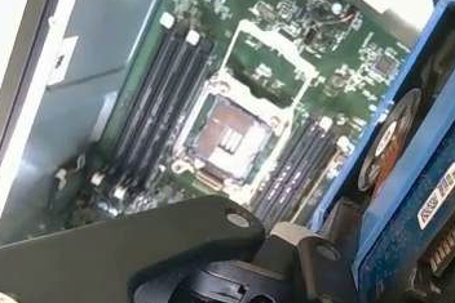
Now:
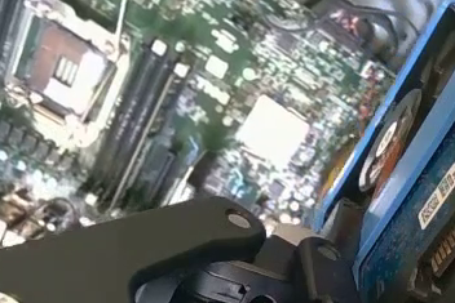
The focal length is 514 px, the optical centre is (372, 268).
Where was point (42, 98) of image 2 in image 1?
[204, 164]
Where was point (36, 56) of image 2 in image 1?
[206, 128]
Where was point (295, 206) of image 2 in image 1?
hidden
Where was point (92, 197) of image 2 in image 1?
hidden
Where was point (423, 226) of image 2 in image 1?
moved
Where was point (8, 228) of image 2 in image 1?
hidden
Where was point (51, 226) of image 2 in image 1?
hidden
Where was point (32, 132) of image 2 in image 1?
[191, 193]
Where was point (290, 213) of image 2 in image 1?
hidden
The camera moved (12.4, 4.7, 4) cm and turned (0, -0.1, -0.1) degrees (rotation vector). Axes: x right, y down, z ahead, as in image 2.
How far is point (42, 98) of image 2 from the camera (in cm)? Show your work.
In image 1: (204, 164)
Lens distortion: too large to triangulate
Depth by eye ≈ 42.1 cm
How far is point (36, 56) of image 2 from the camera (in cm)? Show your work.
In image 1: (206, 128)
Lens distortion: too large to triangulate
Depth by eye ≈ 40.5 cm
